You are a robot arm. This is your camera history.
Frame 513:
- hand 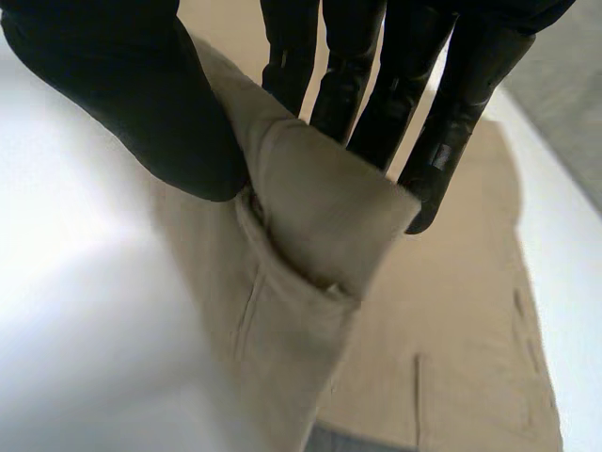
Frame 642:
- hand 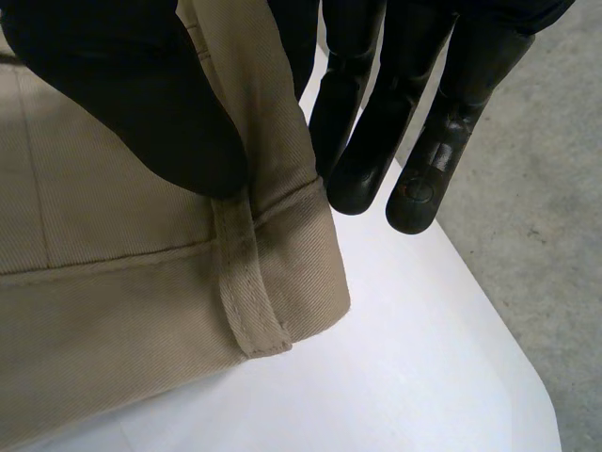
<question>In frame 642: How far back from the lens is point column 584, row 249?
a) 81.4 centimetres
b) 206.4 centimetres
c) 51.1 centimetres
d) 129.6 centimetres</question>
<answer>c</answer>
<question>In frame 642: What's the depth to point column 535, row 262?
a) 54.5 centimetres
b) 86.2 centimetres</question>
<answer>a</answer>
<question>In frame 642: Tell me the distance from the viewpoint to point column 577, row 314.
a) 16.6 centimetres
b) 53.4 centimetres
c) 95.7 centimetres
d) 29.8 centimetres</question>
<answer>b</answer>
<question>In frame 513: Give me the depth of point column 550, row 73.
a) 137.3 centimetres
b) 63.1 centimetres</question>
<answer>b</answer>
